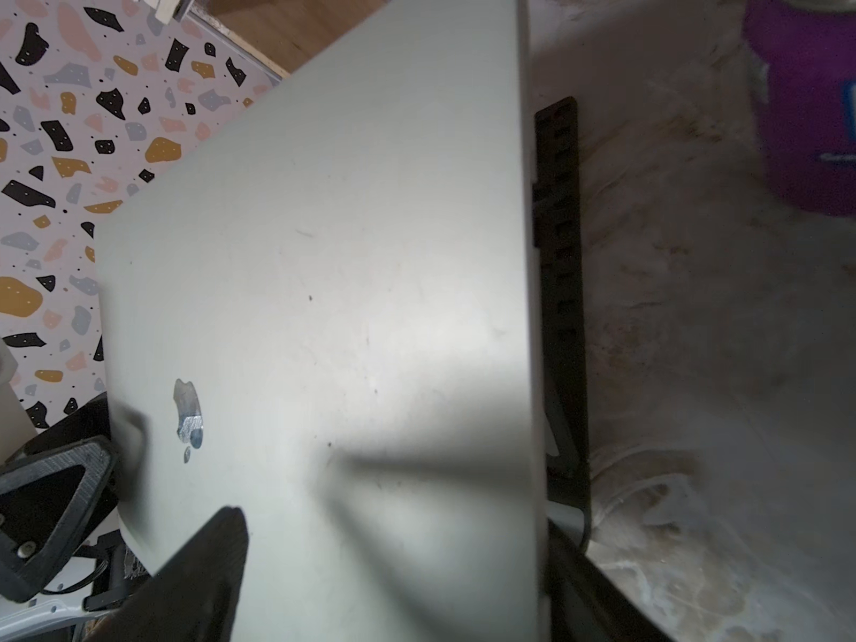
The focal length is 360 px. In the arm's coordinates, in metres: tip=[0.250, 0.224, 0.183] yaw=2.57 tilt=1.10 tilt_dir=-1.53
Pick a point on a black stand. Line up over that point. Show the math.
Black stand: pixel (560, 221)
Spot straight below the gripper: (381, 524)
Error right in the picture ≈ 0.007 m
Error up in the picture ≈ 0.152 m
Picture right, in the arm's axes = (cos(yaw), sin(yaw)) = (cos(2.57), sin(2.57)) = (-0.841, 0.541)
Picture up, in the arm's axes = (-sin(yaw), cos(yaw)) = (-0.541, -0.841)
Move = error right · picture right + error up · picture up = 0.007 · (-0.841, 0.541) + 0.152 · (-0.541, -0.841) = (-0.088, -0.124) m
Goal = tip + move = (0.250, 0.224) + (-0.088, -0.124) = (0.162, 0.100) m
Length of the move = √((-0.088)² + (-0.124)²) = 0.152 m
Lined up already (within 0.02 m)? 0.152 ≥ 0.02, so no
